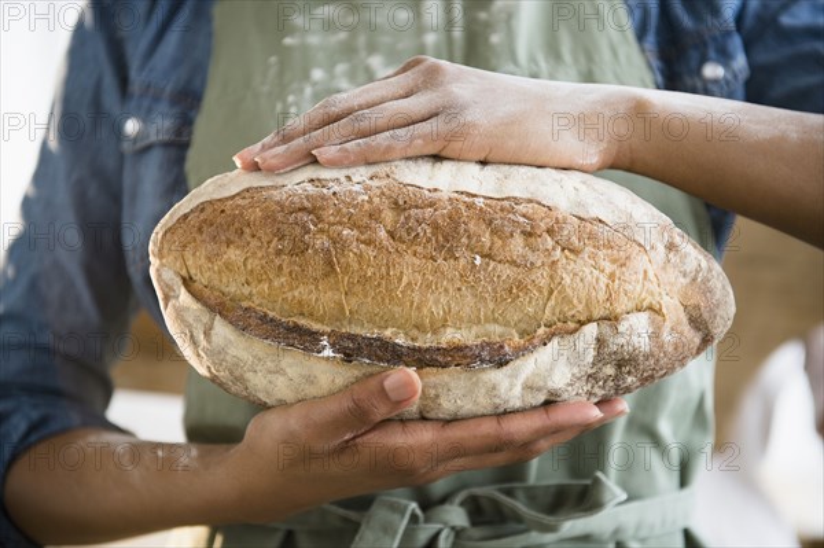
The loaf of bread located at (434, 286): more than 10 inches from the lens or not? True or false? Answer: True
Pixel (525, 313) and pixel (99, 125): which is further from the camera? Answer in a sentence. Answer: Of the two, pixel (525, 313) and pixel (99, 125), the farther is pixel (99, 125).
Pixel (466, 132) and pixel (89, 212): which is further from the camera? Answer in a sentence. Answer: Seen from the camera, of pixel (466, 132) and pixel (89, 212) the further one is pixel (89, 212).
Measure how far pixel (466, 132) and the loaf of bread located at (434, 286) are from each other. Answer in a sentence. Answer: The estimated distance from the loaf of bread located at (434, 286) to pixel (466, 132) is 3.3 inches.
